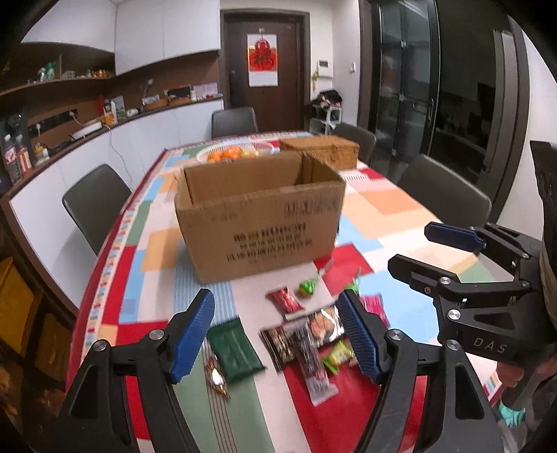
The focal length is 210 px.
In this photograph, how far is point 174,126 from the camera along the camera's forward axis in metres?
1.634

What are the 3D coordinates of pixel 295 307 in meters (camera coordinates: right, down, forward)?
(0.027, 0.097, 0.283)

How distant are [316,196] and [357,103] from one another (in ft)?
6.616

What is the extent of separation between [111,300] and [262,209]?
0.318 meters

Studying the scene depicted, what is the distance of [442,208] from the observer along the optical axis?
53.9 cm

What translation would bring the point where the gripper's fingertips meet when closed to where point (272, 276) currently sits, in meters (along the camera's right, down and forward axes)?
(-0.005, 0.029, 0.215)

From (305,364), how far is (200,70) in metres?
2.396

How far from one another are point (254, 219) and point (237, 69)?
2.411 meters

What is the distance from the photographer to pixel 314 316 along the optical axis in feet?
0.886

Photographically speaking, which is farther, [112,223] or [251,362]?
[112,223]

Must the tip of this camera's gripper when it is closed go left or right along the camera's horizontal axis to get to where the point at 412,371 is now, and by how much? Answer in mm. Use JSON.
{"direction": "right", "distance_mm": 49}

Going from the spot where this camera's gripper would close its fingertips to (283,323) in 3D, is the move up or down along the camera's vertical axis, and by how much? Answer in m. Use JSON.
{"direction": "down", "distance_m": 0.077}

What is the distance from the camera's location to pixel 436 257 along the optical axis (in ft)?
1.191

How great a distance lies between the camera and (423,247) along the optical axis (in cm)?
38.8

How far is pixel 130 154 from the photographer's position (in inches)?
56.97

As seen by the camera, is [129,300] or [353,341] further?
[129,300]

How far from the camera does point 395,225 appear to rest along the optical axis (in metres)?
0.449

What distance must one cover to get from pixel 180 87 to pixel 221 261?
220.8 cm

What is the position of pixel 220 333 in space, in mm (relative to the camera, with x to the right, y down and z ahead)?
(-72, 126, 254)

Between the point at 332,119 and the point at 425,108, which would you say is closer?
the point at 425,108

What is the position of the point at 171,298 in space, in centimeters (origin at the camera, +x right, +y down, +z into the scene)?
(-17.0, 9.9, 30.9)

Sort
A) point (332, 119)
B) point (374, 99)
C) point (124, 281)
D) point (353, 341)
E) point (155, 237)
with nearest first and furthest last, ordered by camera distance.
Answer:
point (353, 341), point (124, 281), point (155, 237), point (374, 99), point (332, 119)

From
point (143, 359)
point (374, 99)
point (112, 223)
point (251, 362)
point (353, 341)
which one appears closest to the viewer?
point (143, 359)

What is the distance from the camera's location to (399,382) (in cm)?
5.1

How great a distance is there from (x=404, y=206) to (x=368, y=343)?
55.7 cm

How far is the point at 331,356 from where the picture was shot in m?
0.227

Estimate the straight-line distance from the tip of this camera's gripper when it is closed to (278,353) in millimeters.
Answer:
150
